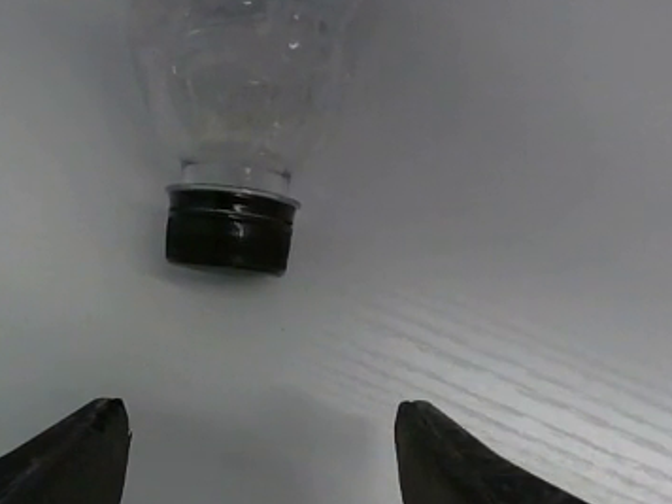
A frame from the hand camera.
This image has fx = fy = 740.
Q: Camera-to-spot at <323, 114> range? Give it in centimetres.
A: 17.3 cm
Q: Estimate, in the real 3D scene, the distance from the spot at <323, 114> to the spot at <131, 229>. Give it in centimetres.
A: 5.9 cm
Q: Now find how far the spot at <242, 212> is from the spot at <225, 121>. Give it in centimetres.
A: 2.0 cm
Q: Estimate the true distance between the spot at <355, 319> and the spot at <295, 127>. Give it in centimetres.
A: 5.1 cm
Q: What's the distance to the spot at <355, 319> from the camera position? Give it in centimetres.
A: 19.0 cm
